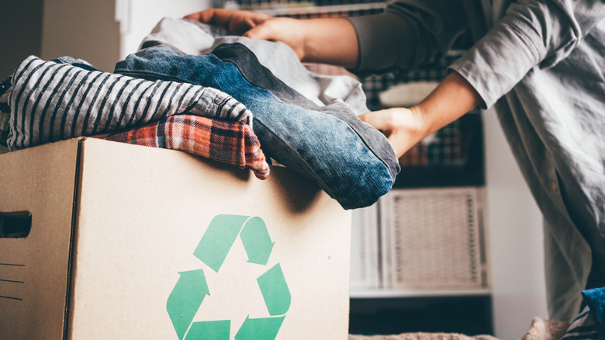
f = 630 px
Check: the plaid flannel fabric at [200, 140] nearer than 50 cm to camera? Return a boolean.
Answer:
False
Can you see whether the spot at [339, 239] or the folded clothing at [285, 126] is farther from the camera?
Answer:
Of the two, the spot at [339, 239] and the folded clothing at [285, 126], the farther is the spot at [339, 239].
Quick one: depth of the striped fabric at [100, 102], in centimetres? No need to be exact.
Answer:
The z-distance from the camera to the striped fabric at [100, 102] is 72 cm.
Calculate the distance from the folded clothing at [285, 126] to the spot at [35, 168]. (Unit: centimetres) No need to be exact.
Answer:
The actual distance between the folded clothing at [285, 126] and the spot at [35, 168] is close to 30 cm.
Can you tell if the spot at [35, 168] is closer to the camera than the spot at [305, 27]? Return a boolean.
Answer:
True
I want to know how far the spot at [145, 180] is from the camera. (Unit: centimetres) No need to be exact.
Answer:
The range from the camera to the spot at [145, 180] is 73 cm.
